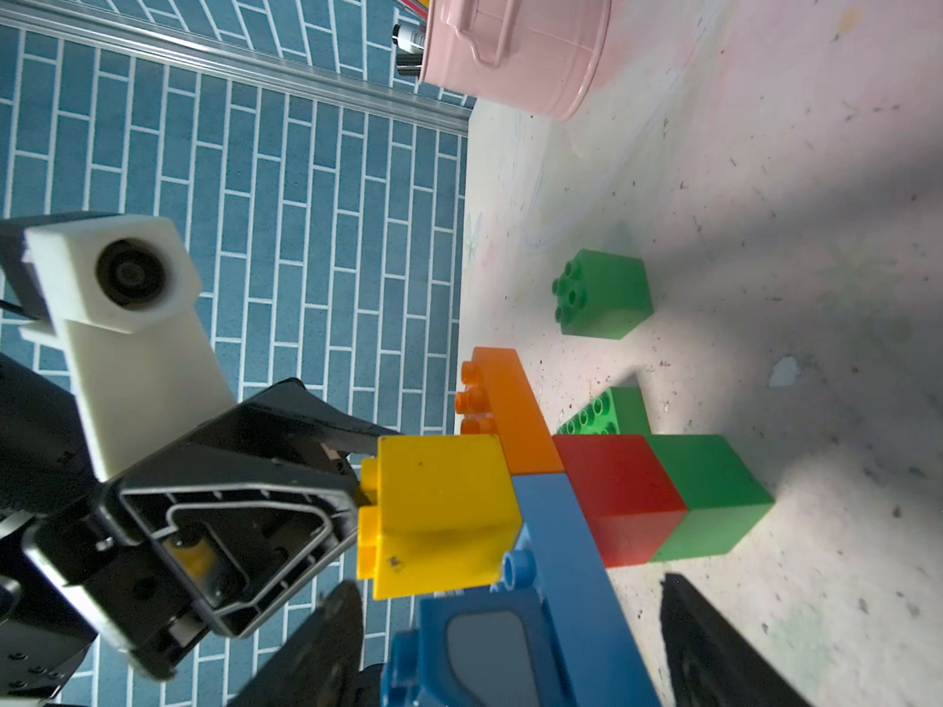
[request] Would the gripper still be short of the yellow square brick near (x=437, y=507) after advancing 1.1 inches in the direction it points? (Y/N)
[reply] N
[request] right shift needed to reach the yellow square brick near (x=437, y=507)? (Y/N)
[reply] N
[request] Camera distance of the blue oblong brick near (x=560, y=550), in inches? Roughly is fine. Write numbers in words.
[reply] four inches
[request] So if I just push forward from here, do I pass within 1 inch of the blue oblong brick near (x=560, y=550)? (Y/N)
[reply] Y
